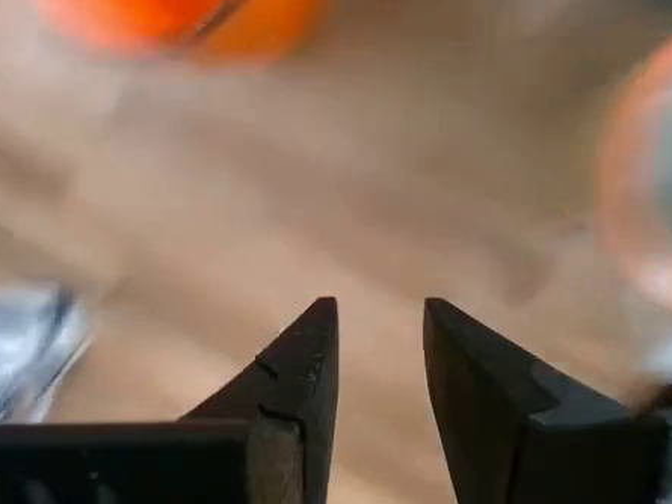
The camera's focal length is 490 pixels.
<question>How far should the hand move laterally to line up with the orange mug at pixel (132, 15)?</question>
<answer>4.6 inches to the left, approximately.</answer>
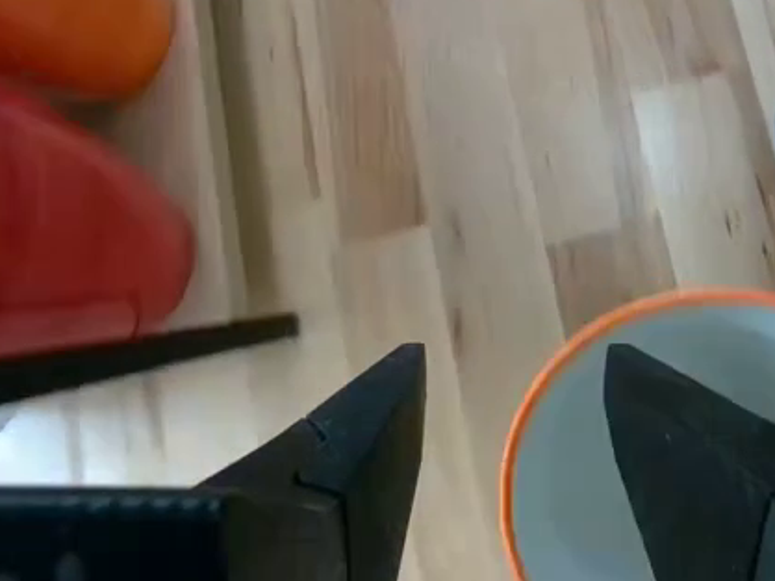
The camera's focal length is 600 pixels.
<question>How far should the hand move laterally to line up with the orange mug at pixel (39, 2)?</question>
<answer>5.3 inches to the left, approximately.</answer>
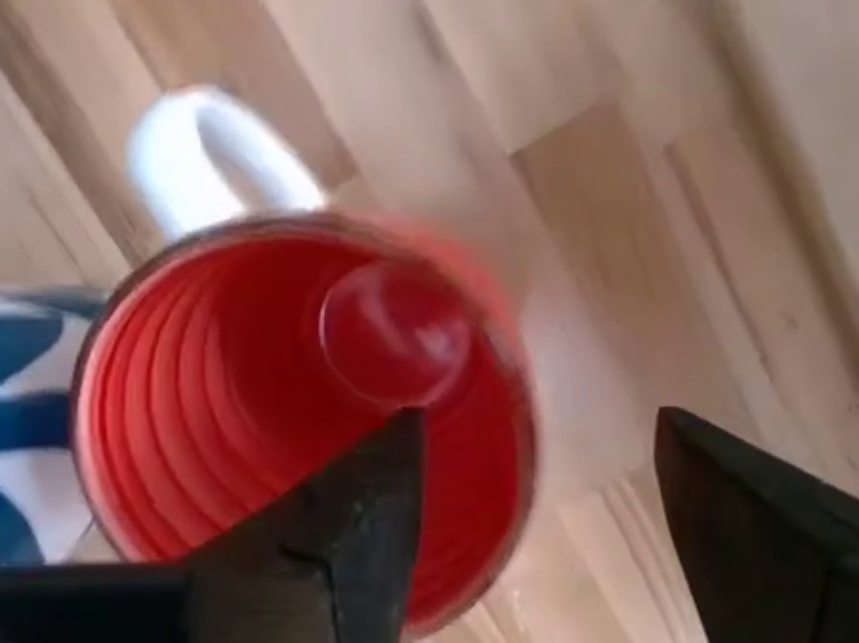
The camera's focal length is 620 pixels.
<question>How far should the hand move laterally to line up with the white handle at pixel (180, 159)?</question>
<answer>2.9 inches to the left, approximately.</answer>
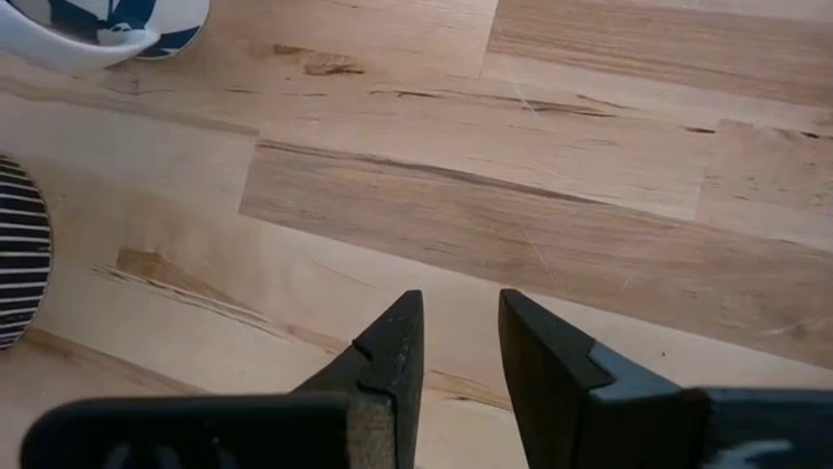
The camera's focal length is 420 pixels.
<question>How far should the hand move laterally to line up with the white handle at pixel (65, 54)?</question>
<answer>5.6 inches to the left, approximately.</answer>
